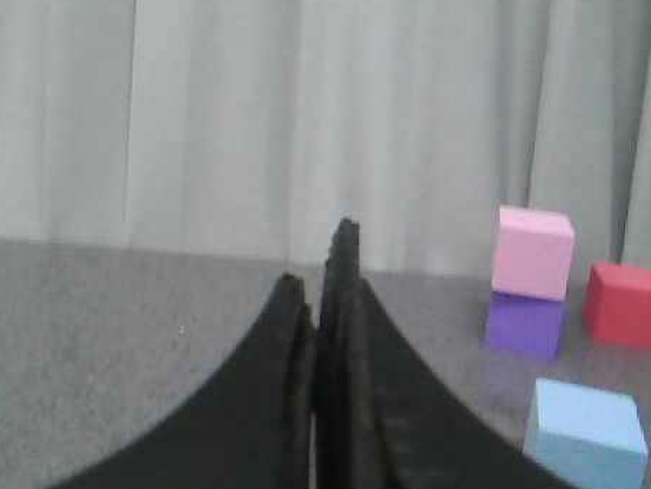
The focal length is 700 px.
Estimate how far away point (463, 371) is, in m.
0.588
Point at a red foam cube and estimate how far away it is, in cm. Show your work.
Pixel: (631, 300)
Endpoints: (621, 344), (636, 267)
Size in pixels = sqrt((636 - 621)^2 + (344 - 267)^2) = 78 px
True size: about 7.5 cm
Depth = focal length * true size / size in pixels = 700 * 7.5 / 78 = 67.3 cm
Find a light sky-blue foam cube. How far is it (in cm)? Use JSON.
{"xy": [585, 436], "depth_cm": 41.1}
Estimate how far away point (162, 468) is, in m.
0.063
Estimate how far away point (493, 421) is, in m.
0.522
